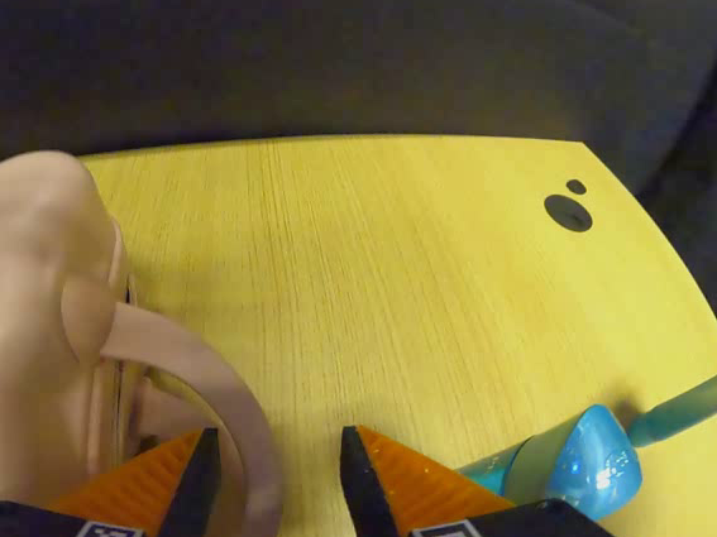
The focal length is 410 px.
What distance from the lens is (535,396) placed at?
247 millimetres

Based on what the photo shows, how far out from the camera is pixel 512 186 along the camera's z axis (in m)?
0.377

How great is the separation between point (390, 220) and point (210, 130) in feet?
0.602

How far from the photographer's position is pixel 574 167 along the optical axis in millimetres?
425

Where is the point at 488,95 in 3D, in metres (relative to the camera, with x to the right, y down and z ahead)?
(0.134, -0.187, 0.354)

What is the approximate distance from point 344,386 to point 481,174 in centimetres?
26.4

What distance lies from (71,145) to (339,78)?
0.841 ft

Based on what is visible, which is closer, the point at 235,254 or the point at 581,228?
the point at 235,254

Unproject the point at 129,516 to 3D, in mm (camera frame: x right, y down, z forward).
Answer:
(-52, 71, 71)

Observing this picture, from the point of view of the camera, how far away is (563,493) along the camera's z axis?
3.51 inches

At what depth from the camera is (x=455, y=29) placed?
274mm

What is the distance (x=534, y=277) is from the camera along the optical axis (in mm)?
311

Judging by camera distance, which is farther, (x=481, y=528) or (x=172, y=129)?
(x=172, y=129)

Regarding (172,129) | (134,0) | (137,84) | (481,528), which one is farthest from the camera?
(172,129)

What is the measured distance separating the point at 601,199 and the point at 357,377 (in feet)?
1.169

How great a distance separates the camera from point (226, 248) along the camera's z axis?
284 millimetres

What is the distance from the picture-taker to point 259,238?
0.965 ft

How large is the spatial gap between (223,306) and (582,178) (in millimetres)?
410

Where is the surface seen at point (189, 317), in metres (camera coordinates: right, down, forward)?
(-0.107, 0.037, 0.245)

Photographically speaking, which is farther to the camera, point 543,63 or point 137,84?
point 543,63

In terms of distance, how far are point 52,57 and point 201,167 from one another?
0.173 meters

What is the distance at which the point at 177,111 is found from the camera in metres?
0.299

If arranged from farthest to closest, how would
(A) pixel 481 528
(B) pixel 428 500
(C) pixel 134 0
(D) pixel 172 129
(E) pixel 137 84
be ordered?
(D) pixel 172 129, (E) pixel 137 84, (C) pixel 134 0, (B) pixel 428 500, (A) pixel 481 528
